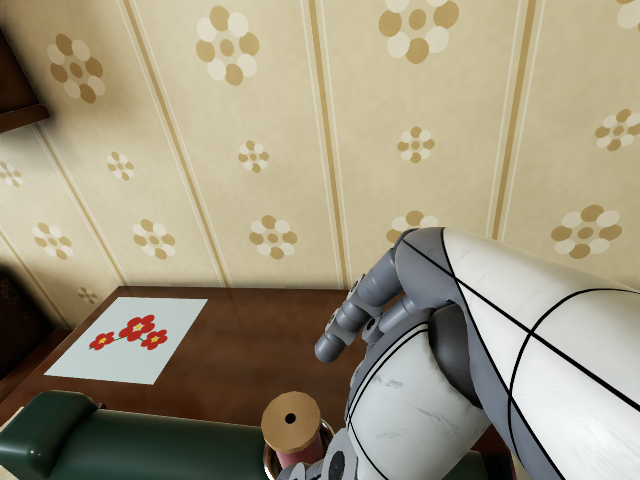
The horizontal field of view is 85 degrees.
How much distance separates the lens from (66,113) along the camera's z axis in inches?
23.31

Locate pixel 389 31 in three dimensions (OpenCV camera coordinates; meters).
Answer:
(0.089, -0.268, 0.445)

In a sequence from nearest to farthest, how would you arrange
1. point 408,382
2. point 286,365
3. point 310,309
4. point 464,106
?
point 408,382, point 464,106, point 286,365, point 310,309

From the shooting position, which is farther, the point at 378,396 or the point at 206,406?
the point at 206,406

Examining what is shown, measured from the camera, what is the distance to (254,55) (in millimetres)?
489

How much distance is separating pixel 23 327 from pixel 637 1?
1.292m

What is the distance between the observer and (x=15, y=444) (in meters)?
0.231

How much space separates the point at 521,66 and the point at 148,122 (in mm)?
558

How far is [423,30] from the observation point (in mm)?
438

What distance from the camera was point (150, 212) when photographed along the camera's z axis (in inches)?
26.68

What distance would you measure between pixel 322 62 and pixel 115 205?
19.27 inches

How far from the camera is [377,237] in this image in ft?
2.023

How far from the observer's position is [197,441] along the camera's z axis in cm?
22.8

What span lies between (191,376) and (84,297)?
492 millimetres

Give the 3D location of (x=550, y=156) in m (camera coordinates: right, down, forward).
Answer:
(0.328, -0.119, 0.492)

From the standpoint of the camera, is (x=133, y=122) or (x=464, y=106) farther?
(x=133, y=122)

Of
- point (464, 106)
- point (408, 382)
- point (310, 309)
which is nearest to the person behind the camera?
point (408, 382)

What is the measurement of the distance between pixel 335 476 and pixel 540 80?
52.2 cm

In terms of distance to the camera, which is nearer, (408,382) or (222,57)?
(408,382)

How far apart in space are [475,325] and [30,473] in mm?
312

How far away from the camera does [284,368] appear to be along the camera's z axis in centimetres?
54.9

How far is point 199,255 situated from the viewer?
717mm

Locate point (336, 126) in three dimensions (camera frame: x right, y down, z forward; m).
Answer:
(0.025, -0.171, 0.523)
